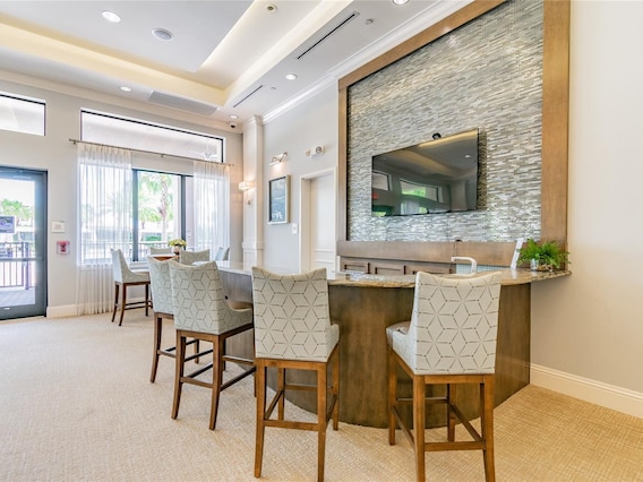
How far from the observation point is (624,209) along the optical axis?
224 centimetres

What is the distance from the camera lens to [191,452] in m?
1.86

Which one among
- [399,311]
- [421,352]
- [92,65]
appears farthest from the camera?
[92,65]

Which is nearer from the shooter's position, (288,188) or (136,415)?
(136,415)

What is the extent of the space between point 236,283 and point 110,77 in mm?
3983

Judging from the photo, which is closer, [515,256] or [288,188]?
[515,256]

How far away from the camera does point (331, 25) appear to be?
11.6ft

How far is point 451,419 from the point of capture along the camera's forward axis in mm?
1854

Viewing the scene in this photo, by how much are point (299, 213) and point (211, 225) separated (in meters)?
2.03

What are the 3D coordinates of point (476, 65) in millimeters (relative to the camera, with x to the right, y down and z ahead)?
(1428, -1626, 3029)

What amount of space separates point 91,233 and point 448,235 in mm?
5264

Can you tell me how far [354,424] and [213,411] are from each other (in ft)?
2.97

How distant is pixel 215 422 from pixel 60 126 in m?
5.26

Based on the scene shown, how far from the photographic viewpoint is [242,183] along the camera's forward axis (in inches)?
256

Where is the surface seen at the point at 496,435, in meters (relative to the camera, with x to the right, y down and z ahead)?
(1.07, 1.19, 2.01)

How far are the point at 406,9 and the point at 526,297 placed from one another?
116 inches

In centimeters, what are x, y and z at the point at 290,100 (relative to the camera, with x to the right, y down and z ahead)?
(-52, -234, 548)

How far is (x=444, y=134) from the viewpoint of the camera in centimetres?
331

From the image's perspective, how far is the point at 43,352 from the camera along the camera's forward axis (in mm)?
3445

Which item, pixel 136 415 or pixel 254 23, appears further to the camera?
pixel 254 23

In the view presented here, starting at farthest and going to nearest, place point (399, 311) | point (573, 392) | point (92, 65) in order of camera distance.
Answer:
point (92, 65) > point (573, 392) > point (399, 311)

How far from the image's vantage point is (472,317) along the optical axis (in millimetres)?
1538

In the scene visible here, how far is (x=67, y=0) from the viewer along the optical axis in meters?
3.57
